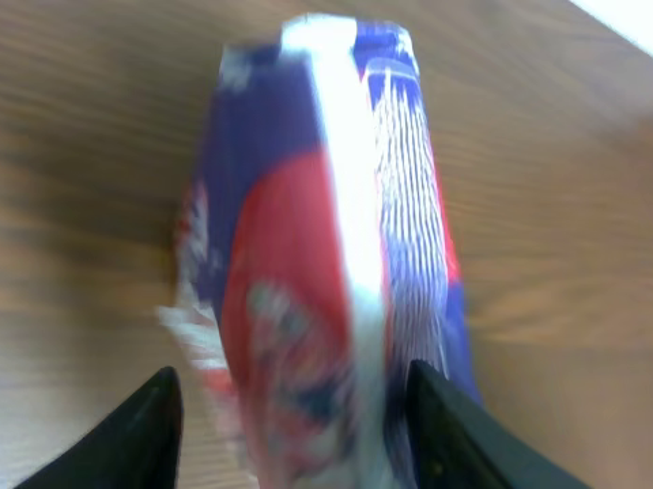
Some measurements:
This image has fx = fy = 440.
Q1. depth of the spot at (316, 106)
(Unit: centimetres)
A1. 9.1 centimetres

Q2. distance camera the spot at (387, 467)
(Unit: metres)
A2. 0.092 metres

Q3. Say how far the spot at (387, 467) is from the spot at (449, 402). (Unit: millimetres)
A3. 26 millimetres

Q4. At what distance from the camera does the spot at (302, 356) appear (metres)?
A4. 0.091 metres

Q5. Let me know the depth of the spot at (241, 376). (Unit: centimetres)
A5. 10.4 centimetres

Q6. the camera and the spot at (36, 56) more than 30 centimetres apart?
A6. No

